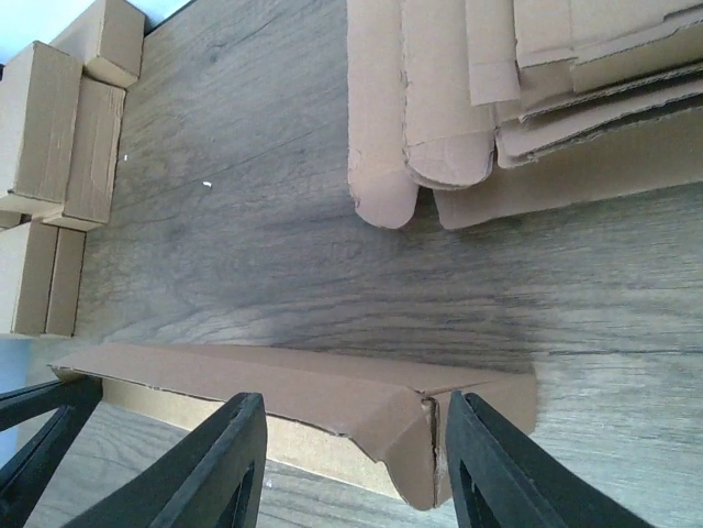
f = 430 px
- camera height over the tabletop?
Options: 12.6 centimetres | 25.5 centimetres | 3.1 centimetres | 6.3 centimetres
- 25.5 centimetres
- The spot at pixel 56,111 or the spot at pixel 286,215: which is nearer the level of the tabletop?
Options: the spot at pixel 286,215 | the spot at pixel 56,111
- the spot at pixel 286,215
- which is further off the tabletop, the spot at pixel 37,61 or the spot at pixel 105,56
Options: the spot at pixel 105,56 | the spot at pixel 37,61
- the spot at pixel 37,61
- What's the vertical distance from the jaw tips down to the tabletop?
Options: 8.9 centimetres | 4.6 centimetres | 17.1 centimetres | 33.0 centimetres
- 17.1 centimetres
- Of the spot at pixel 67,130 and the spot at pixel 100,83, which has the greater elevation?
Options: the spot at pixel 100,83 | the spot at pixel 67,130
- the spot at pixel 67,130
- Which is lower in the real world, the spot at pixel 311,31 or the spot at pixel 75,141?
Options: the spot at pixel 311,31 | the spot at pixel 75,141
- the spot at pixel 311,31
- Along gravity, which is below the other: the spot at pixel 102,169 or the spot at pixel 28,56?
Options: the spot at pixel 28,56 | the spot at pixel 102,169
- the spot at pixel 102,169
